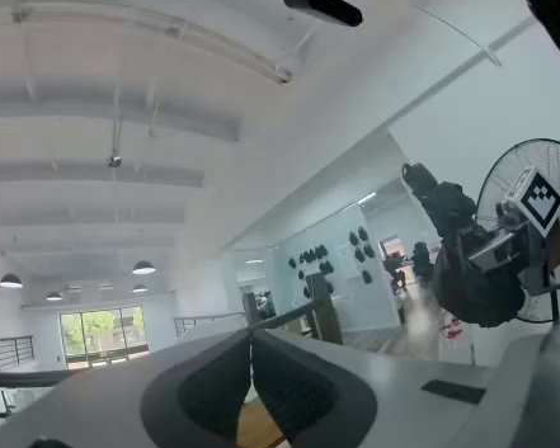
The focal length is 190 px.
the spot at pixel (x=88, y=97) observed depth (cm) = 126
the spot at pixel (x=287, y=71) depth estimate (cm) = 183
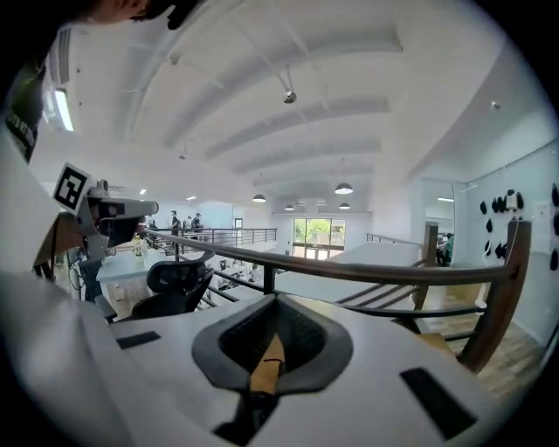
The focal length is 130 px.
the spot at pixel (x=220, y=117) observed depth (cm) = 221
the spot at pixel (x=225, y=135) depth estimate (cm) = 290
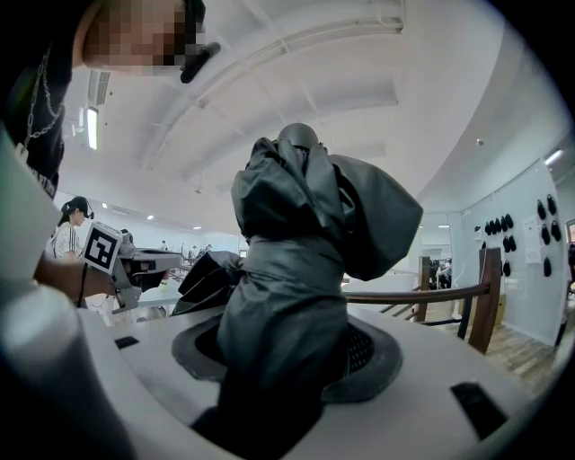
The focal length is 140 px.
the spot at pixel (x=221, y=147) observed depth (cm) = 243
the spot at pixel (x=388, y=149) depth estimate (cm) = 221
